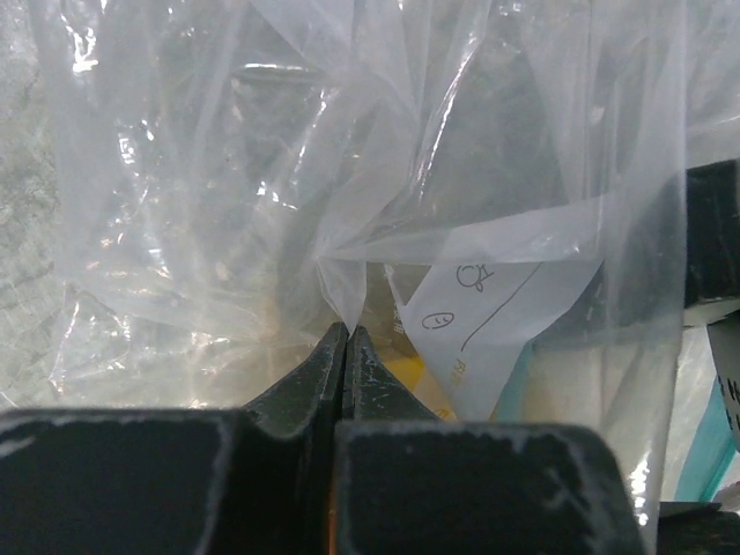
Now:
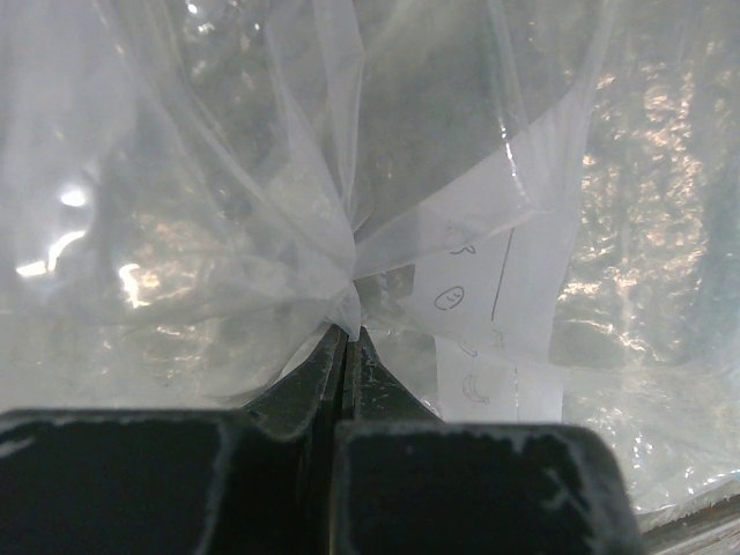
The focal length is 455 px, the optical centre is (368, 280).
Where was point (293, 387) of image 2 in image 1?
on the gripper
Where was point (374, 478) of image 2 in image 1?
on the gripper
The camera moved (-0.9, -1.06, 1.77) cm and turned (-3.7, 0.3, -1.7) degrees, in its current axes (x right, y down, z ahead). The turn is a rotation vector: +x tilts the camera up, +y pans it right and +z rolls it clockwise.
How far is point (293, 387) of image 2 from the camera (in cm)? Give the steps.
Match in image 1: it moves with the camera, so can't triangulate
Depth ~ 9.1 cm
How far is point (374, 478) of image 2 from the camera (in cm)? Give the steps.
Match in image 1: it moves with the camera, so can't triangulate
Depth ~ 3.1 cm
